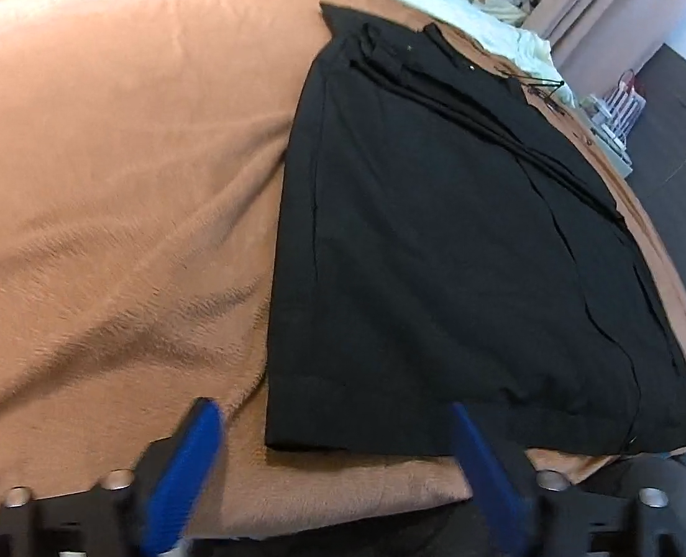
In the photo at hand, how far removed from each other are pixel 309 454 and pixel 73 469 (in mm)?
89

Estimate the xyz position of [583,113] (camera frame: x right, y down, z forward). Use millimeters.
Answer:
(1084, -757, 1363)

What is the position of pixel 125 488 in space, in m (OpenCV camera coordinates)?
(-0.047, 0.045, 0.064)

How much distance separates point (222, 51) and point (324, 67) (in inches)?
3.63

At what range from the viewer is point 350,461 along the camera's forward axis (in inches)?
5.51

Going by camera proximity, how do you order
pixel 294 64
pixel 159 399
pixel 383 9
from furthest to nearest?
pixel 383 9
pixel 294 64
pixel 159 399

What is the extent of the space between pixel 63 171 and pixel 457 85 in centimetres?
42.2

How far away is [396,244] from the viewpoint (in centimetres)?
20.0

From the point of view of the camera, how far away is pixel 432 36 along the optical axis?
0.572m

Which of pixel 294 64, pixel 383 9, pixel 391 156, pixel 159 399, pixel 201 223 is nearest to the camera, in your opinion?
pixel 159 399

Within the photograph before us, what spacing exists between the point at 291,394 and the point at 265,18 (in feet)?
1.452

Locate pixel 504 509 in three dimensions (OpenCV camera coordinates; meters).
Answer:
(0.036, 0.049, 0.066)

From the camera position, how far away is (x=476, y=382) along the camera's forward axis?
169 millimetres

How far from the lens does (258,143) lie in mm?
221

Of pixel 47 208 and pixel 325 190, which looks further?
pixel 325 190

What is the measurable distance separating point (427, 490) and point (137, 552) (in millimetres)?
129

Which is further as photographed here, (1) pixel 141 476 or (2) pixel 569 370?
(2) pixel 569 370

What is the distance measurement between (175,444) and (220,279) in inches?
3.36

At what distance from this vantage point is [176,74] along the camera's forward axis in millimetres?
235

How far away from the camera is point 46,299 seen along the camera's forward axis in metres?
0.116

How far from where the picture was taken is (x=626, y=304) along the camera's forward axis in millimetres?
333

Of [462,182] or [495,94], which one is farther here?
[495,94]

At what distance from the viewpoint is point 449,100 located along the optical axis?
15.33 inches
